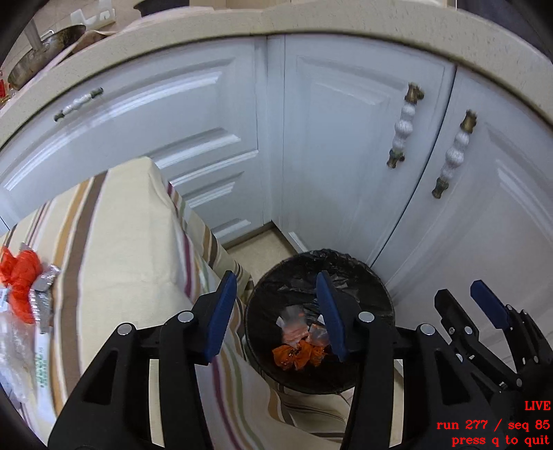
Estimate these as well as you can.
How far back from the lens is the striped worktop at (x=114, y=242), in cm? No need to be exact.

15 cm

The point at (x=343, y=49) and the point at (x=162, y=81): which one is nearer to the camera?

The point at (x=343, y=49)

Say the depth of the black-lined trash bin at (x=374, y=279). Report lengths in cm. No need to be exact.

38 cm

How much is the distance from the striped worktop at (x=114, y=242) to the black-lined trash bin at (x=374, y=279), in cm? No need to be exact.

42 cm

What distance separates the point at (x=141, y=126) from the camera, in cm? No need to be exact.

34 cm

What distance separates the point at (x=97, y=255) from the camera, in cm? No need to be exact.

14 cm

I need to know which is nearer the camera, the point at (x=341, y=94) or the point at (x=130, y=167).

The point at (x=130, y=167)

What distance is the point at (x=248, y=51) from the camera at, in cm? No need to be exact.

35 cm

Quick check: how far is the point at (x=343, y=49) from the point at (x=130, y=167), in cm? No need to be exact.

36 cm

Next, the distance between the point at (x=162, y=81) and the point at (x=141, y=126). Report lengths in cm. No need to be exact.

10 cm

